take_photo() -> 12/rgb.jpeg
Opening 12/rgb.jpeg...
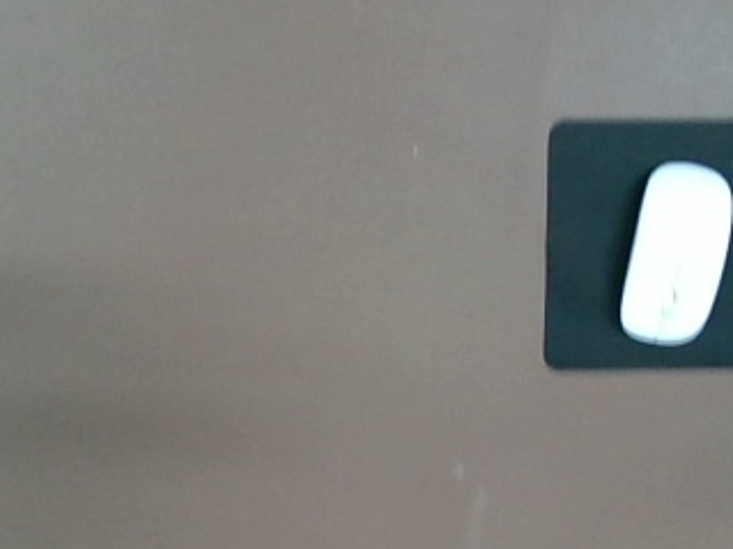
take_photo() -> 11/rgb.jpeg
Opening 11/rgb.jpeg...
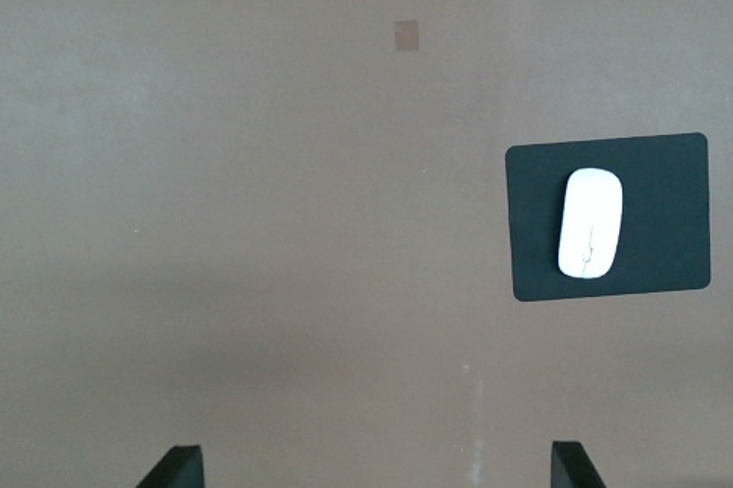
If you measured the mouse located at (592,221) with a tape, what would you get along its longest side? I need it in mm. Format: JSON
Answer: {"result_mm": 110}
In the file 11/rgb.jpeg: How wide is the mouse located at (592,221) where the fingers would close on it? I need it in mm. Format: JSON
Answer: {"result_mm": 58}
